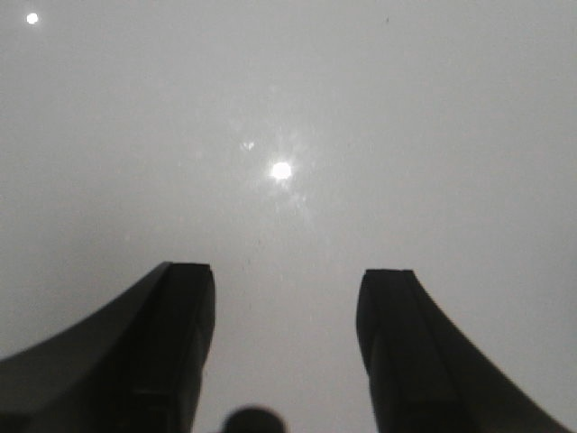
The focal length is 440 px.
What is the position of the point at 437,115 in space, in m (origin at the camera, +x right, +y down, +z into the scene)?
(0.126, -0.068, 0.377)

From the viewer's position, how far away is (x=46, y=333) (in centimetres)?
34.5

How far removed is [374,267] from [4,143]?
14.28 inches

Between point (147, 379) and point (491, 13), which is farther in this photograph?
point (491, 13)

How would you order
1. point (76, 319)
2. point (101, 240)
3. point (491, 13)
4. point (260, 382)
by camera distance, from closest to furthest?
point (260, 382) < point (76, 319) < point (101, 240) < point (491, 13)

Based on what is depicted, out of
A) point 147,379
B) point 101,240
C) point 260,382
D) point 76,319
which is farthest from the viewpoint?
point 101,240

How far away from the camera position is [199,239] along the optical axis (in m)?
0.360

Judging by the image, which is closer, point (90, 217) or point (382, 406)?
point (382, 406)

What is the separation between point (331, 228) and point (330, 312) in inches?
2.55

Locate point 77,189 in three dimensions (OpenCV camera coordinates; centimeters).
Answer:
(-18.7, -0.6, 39.4)

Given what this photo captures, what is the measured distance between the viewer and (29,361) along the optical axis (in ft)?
0.236

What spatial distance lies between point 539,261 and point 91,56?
0.447 metres

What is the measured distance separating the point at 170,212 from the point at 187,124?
3.39 inches

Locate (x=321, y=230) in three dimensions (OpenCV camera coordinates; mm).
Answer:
(25, 27, 350)

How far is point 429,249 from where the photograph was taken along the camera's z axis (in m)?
0.333

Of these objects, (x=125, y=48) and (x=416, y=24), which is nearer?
(x=416, y=24)

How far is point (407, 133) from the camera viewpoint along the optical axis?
37.4cm

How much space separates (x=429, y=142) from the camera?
1.209 feet

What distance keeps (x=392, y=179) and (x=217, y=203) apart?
14.6 centimetres

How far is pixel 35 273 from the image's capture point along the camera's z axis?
1.203 ft

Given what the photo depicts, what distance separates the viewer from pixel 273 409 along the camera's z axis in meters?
0.303

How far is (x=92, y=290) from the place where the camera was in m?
0.354

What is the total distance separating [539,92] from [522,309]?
18.4 centimetres
